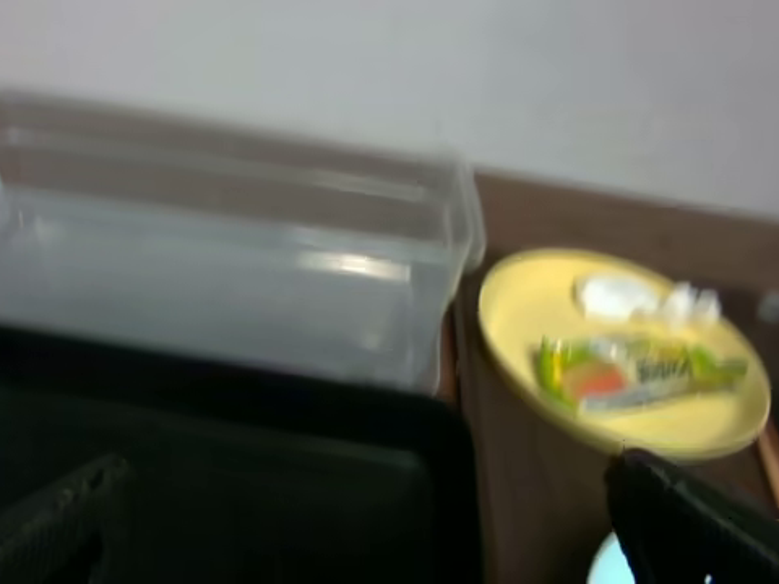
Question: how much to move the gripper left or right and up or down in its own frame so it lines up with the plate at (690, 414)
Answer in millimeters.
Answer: 198 mm right, 136 mm down.

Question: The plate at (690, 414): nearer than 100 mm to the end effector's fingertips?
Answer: No.

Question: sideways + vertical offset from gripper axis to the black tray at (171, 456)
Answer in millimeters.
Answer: 96 mm left, 112 mm down.

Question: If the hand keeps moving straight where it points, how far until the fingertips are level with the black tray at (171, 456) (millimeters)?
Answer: 124 mm.

